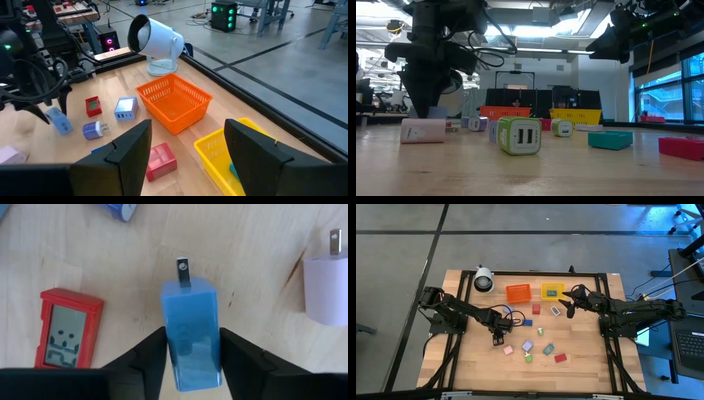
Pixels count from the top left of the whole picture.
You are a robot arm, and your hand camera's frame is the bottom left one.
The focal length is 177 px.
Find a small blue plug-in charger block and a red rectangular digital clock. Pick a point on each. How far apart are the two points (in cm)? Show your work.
Small blue plug-in charger block: pixel (191, 335), depth ≈ 9.0 cm
Red rectangular digital clock: pixel (68, 330), depth ≈ 11.8 cm
Gap in the image plane ≈ 8.1 cm
Depth gap = 11.8 - 9.0 = 2.8 cm
Straight-line distance = sqrt(gap in the image plane^2 + depth gap^2) = sqrt(8.1^2 + 2.8^2) = 8.6 cm
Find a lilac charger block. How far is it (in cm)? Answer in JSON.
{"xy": [325, 285], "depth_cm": 10.8}
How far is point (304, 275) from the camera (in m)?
0.12
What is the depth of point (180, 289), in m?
0.10
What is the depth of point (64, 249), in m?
0.12
